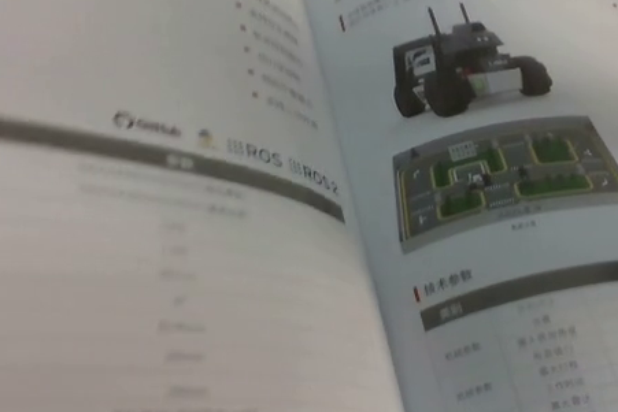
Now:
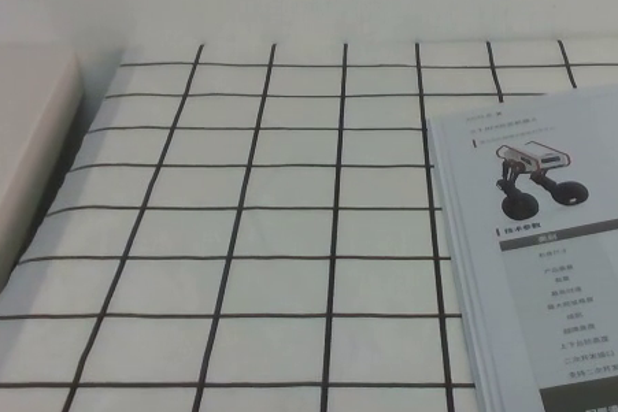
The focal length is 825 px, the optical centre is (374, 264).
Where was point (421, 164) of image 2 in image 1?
out of view
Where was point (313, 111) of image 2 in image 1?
out of view
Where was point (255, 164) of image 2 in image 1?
out of view
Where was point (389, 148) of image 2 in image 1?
out of view
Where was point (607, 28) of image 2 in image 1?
out of view
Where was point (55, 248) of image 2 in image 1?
out of view
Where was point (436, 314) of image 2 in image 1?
out of view
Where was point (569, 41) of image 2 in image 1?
out of view
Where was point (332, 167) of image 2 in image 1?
out of view
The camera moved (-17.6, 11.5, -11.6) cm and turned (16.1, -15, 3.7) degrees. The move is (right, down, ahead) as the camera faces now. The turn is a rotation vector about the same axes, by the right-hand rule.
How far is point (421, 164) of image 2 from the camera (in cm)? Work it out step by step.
Same point in image 1: out of view, so can't triangulate
Depth by eye ≈ 50.8 cm
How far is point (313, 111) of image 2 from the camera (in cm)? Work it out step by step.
Same point in image 1: out of view, so can't triangulate
Depth by eye ≈ 56.5 cm
